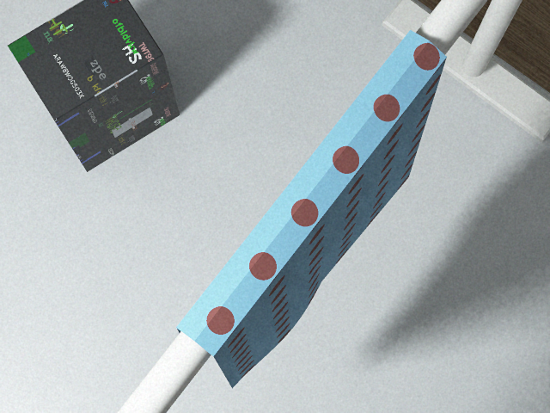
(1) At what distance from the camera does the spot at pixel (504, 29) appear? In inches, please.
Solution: 39.1 in
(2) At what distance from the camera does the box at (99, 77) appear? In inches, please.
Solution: 37.2 in
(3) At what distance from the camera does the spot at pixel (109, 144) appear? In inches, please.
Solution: 42.2 in
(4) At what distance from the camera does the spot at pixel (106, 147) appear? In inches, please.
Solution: 42.2 in
